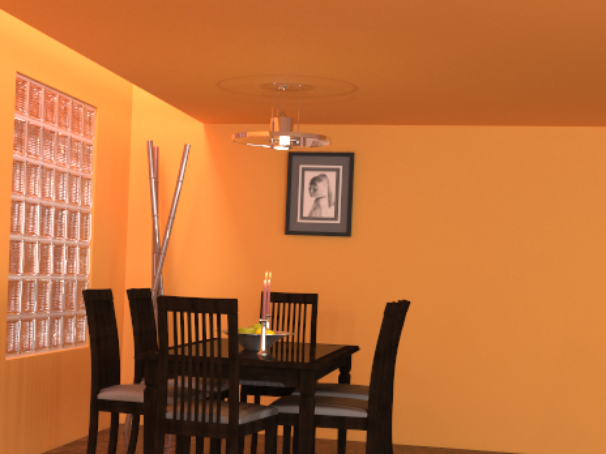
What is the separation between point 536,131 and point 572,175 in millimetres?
298

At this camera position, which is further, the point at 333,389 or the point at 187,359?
the point at 333,389

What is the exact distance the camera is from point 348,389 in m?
4.88

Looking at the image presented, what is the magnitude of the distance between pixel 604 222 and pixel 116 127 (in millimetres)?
2614

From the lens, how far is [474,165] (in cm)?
626

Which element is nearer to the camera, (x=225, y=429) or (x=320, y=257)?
(x=225, y=429)

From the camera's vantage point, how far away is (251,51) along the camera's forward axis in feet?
14.3

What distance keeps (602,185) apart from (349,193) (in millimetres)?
1298

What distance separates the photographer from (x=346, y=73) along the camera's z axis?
4785 millimetres

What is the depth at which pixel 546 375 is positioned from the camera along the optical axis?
6156mm

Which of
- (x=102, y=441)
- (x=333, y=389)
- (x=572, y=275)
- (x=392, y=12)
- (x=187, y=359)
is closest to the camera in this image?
(x=392, y=12)

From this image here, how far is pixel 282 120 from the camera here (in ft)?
16.6

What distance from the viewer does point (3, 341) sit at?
483cm

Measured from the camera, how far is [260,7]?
364 cm

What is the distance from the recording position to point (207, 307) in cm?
383

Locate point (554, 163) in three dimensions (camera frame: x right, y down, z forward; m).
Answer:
(1.30, -0.32, 6.20)

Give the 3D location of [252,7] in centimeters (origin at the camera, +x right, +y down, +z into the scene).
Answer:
(-16, -68, 364)

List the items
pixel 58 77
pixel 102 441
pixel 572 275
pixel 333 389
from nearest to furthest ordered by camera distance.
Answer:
pixel 333 389
pixel 58 77
pixel 102 441
pixel 572 275

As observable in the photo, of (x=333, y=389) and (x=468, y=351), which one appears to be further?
(x=468, y=351)

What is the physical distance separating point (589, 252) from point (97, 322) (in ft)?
9.24

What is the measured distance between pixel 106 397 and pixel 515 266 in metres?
2.63

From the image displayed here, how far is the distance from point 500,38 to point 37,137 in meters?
2.22

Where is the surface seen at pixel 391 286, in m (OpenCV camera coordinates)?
(0.47, 0.32, 6.30)
